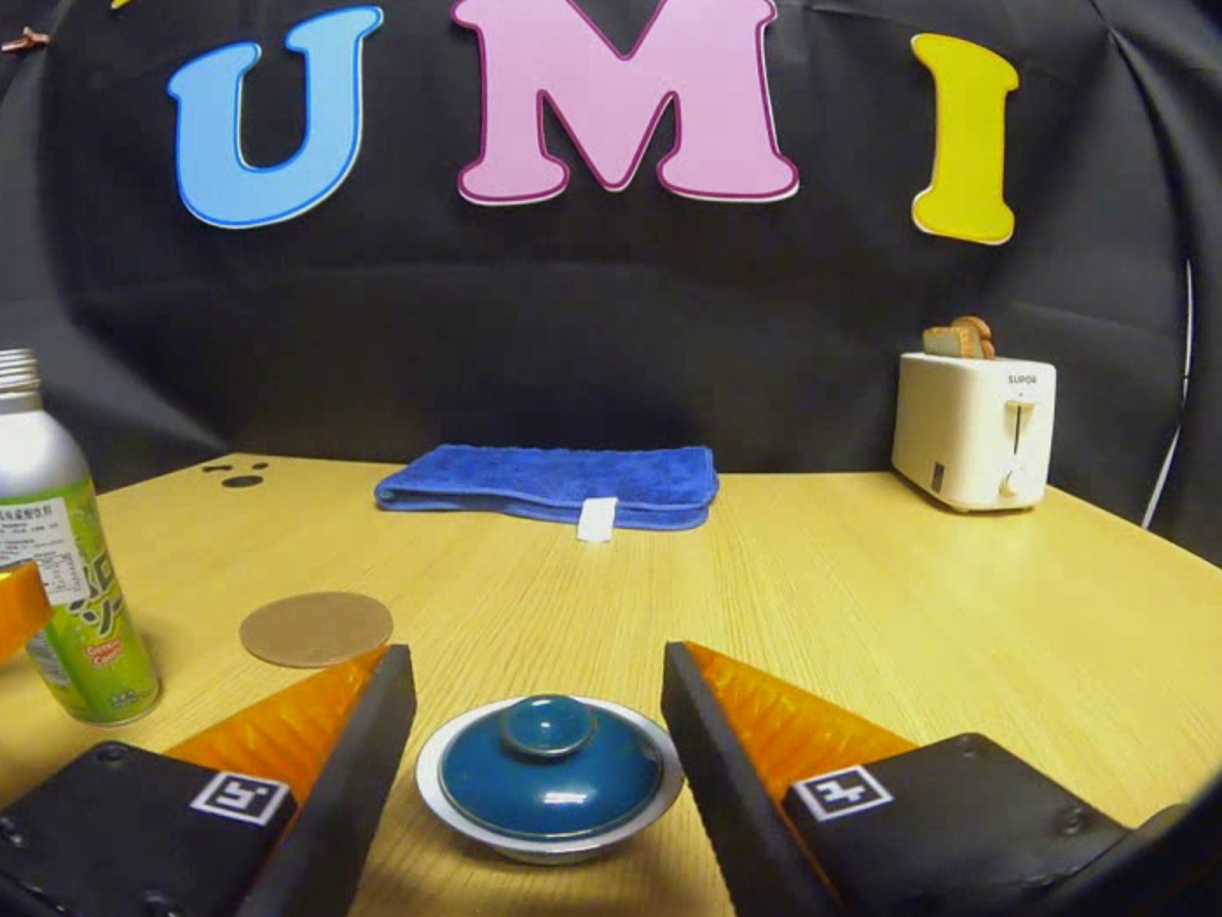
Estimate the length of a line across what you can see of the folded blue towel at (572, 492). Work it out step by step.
Actual size ≈ 36.9 cm
Opposite edges: (374, 491), (716, 493)
Size in the image = √((716 − 374)² + (493 − 491)²) = 342 px
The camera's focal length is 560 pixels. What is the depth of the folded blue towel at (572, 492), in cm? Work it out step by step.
Distance = focal length × actual size ÷ size in the image = 560 × 36.9 ÷ 342 = 60.4 cm
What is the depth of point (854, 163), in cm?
50.0
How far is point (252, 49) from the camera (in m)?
0.533
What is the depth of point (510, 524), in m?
0.536
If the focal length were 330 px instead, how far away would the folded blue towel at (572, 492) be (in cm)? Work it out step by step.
Distance = focal length × actual size ÷ size in the image = 330 × 36.9 ÷ 342 = 35.6 cm
